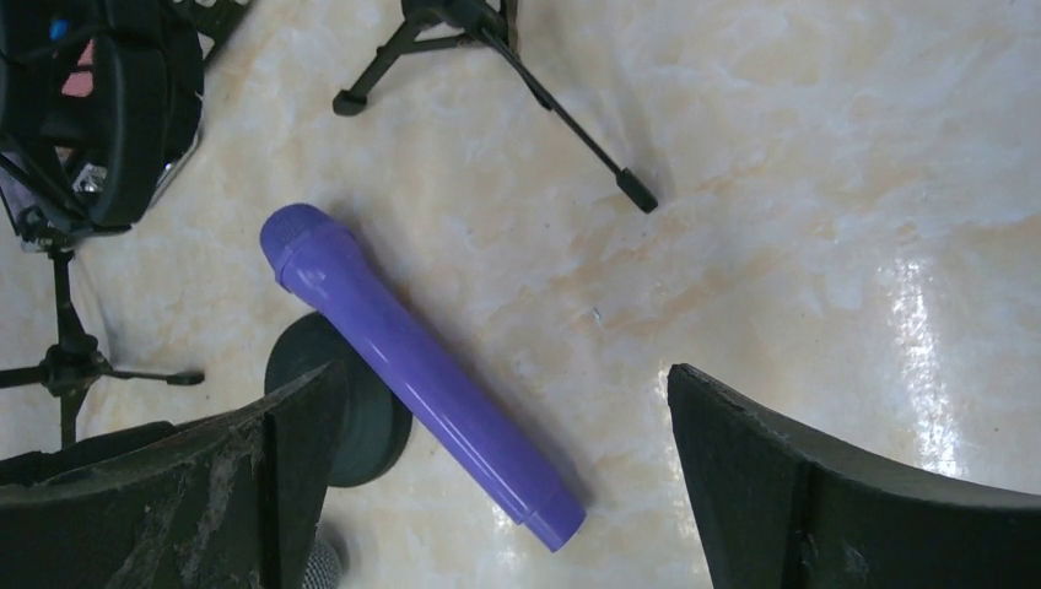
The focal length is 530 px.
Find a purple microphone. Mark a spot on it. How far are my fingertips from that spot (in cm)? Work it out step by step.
Where the fingertips would meet: at (506, 371), depth ≈ 14.9 cm
Purple microphone: at (312, 252), depth ≈ 28.1 cm
Forward = object depth - fingertip depth = 28.1 - 14.9 = 13.2 cm
Right of the fingertips ≈ -10.7 cm
Down from the fingertips ≈ -4.5 cm
Straight-line distance = √(forward² + right² + down²) = √(13.2² + (-10.7)² + (-4.5)²) = 17.6 cm
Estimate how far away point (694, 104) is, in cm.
23.6
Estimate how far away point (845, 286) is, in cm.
21.3
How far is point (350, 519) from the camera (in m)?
0.334
